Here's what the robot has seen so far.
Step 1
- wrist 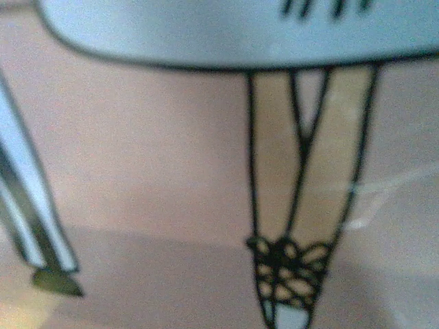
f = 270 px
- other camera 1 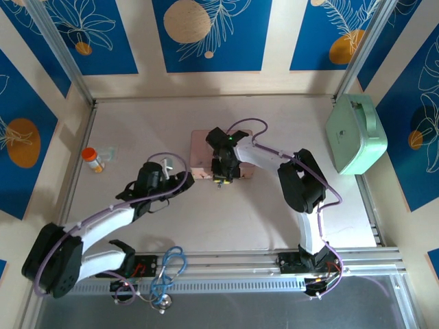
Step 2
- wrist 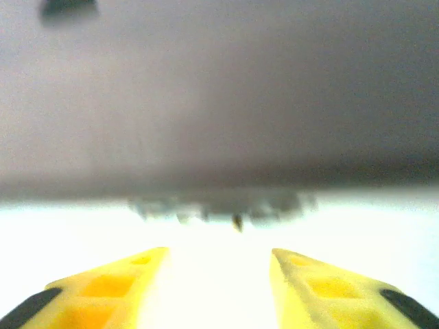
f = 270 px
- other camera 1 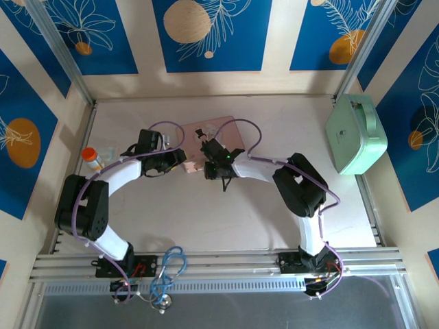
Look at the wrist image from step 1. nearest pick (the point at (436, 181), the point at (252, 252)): the point at (436, 181)
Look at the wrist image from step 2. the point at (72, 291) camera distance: 6.3 centimeters
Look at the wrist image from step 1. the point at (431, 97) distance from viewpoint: 8.9 centimeters
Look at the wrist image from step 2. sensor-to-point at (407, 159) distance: 9.3 centimeters
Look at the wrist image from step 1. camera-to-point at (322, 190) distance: 11.6 centimeters
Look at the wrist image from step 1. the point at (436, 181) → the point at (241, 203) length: 7.8 centimeters
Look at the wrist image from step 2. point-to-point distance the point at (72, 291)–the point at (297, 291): 5.3 centimeters
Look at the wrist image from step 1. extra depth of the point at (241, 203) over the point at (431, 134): 3.5 centimeters
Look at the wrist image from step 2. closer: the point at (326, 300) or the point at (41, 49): the point at (326, 300)
